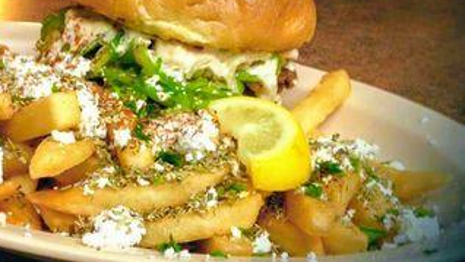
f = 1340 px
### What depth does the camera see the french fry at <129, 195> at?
Measured from the camera, the french fry at <129, 195> is 51.5cm away.

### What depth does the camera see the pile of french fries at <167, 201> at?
Measured from the camera, the pile of french fries at <167, 201> is 51.9cm away.

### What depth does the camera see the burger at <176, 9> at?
Measured from the camera, the burger at <176, 9> is 62.0cm away.

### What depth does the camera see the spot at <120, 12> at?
Measured from the camera, the spot at <120, 12> is 63.2cm away.

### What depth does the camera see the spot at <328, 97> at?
Measured from the camera, the spot at <328, 97> is 66.7cm away.

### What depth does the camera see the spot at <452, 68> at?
Measured from the camera, the spot at <452, 68> is 82.2cm away.

